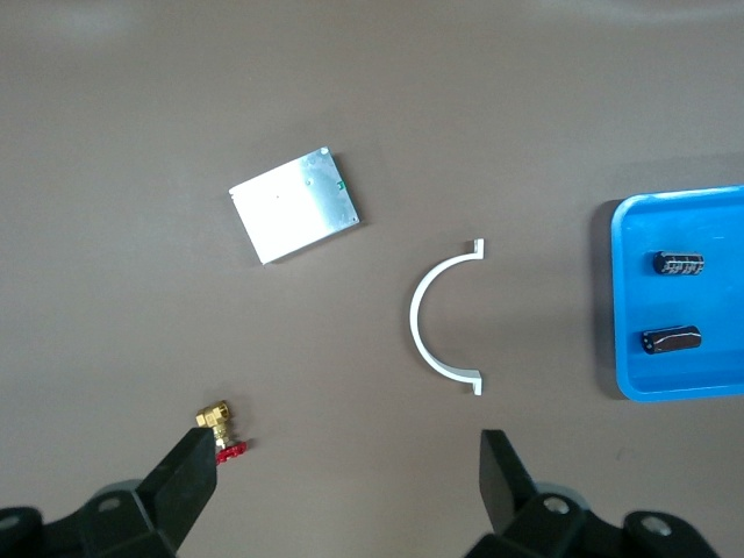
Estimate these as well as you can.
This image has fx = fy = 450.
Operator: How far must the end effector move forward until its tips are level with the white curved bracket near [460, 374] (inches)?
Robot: About 16.0 in.
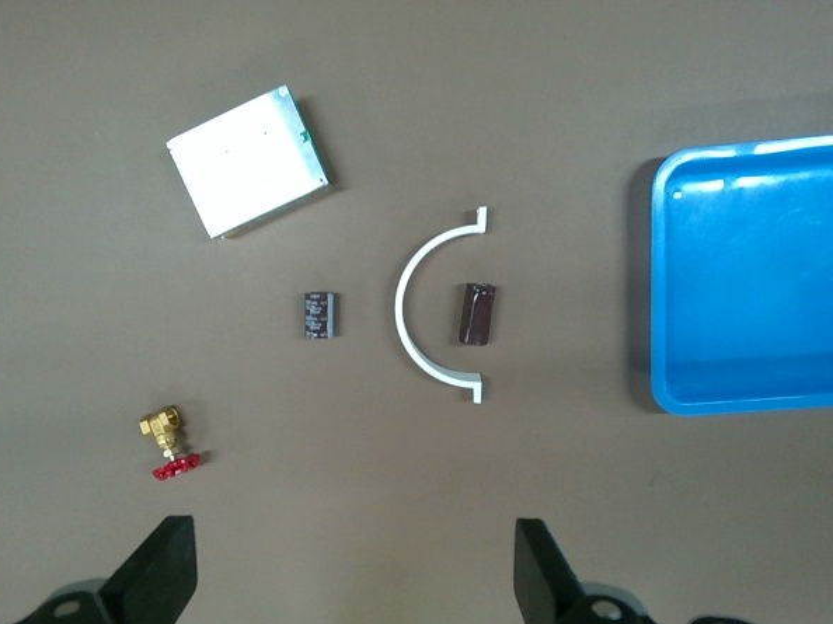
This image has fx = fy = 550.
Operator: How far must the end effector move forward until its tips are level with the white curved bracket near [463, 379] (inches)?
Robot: About 15.9 in.
